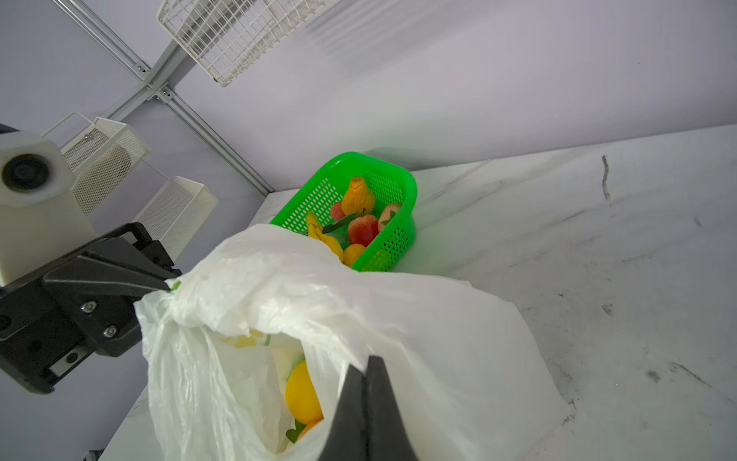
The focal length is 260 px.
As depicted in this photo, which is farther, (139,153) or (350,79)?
(139,153)

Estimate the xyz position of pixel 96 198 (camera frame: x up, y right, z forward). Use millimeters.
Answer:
(44, -516, 498)

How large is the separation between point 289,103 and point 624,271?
58.6 centimetres

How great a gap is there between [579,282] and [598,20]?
0.265 m

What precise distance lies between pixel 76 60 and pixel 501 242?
90.8 cm

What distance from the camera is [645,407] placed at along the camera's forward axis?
208 mm

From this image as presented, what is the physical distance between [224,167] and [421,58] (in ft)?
2.181

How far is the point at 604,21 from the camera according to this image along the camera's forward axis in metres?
0.277

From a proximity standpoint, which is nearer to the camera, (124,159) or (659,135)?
(659,135)

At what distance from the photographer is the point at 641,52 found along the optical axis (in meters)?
0.284

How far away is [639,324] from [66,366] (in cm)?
45.2

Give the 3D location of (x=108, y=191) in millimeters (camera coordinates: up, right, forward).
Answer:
(59, -509, 514)

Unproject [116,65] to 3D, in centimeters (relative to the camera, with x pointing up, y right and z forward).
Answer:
(34.8, -58.4, 60.8)

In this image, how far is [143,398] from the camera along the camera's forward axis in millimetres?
582

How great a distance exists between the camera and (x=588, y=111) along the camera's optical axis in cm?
34.6

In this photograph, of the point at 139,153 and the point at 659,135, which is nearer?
the point at 659,135

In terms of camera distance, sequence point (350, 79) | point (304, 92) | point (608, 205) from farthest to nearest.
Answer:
1. point (304, 92)
2. point (350, 79)
3. point (608, 205)

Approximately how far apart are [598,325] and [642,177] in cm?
18.1

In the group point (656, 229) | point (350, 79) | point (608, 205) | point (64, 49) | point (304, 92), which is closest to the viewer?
point (656, 229)

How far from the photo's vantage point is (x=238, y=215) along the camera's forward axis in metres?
0.825

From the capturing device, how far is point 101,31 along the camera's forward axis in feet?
1.886

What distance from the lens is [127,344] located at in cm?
17.5

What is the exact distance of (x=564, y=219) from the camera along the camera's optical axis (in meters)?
0.321
